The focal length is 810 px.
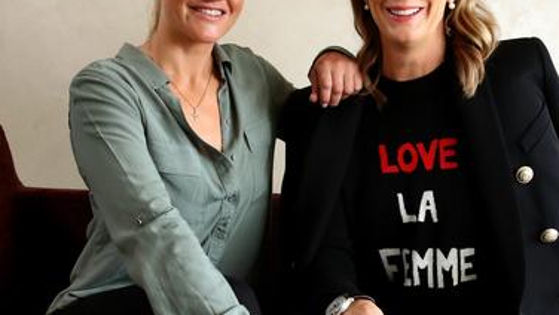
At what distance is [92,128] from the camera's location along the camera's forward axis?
1520 millimetres

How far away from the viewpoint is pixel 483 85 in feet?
5.13

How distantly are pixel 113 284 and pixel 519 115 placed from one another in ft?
2.84

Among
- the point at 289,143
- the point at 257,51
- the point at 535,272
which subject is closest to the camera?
the point at 535,272

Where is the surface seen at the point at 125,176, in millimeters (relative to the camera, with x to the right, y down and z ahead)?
(-271, 33, 1460)

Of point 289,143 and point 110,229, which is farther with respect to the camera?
point 289,143

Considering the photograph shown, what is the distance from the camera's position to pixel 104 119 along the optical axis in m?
1.52

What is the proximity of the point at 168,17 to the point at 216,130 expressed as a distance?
0.82ft

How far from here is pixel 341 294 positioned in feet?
4.92

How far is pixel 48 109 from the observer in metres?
2.38

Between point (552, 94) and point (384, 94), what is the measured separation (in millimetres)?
335

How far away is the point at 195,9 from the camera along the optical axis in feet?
5.39

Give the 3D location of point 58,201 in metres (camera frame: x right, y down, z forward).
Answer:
(-0.52, 0.10, 1.97)

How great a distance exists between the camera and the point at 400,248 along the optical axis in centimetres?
159

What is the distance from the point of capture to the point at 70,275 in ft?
6.01

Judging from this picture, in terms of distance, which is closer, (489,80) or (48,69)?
(489,80)

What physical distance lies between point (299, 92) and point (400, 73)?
26 cm

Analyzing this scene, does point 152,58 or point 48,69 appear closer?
point 152,58

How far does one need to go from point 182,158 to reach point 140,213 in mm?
194

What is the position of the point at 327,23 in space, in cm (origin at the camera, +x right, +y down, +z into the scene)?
(14, -38, 228)

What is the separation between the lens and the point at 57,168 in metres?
2.42

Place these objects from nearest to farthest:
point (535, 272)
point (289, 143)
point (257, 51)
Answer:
point (535, 272) → point (289, 143) → point (257, 51)

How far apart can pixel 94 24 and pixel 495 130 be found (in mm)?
1268
